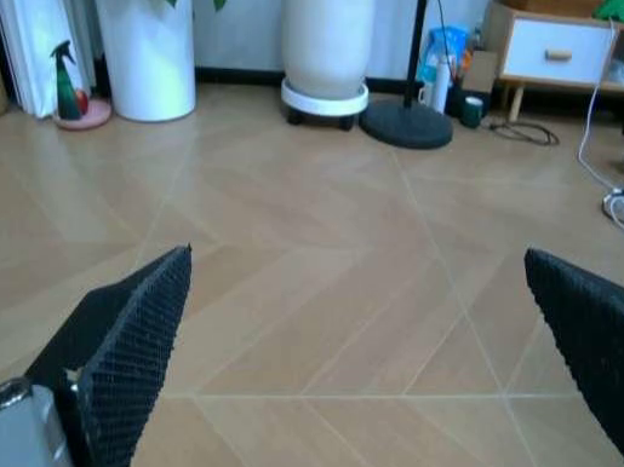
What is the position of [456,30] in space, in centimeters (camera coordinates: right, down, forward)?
(73.0, -76.7, 197.4)

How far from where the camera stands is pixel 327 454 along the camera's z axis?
0.667 metres

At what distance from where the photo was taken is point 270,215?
1.202 m

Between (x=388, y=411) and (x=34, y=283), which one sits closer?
(x=388, y=411)

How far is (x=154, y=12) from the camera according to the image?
1513 mm

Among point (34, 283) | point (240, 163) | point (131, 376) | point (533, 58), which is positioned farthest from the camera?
point (533, 58)

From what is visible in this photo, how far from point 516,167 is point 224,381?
136.9 centimetres

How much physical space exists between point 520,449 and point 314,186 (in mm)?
860

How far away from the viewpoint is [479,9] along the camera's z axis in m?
2.049

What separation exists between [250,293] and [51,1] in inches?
50.70

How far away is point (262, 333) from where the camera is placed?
856 millimetres

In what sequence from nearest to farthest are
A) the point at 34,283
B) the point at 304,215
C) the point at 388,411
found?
the point at 388,411
the point at 34,283
the point at 304,215

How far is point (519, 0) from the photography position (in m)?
1.831

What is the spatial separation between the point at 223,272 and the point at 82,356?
3.069ft

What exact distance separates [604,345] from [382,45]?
7.130 feet

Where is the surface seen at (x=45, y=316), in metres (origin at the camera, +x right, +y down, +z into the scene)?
(-0.581, 0.136, 0.845)

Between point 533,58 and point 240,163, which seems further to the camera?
point 533,58

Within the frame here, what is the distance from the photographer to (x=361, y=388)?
2.519 ft

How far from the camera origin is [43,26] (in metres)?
1.524

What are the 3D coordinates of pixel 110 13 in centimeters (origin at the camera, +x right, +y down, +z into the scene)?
(-76.8, -63.0, 151.1)

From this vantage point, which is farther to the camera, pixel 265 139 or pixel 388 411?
pixel 265 139

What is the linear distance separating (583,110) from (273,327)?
2231 mm

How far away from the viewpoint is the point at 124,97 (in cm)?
163.4
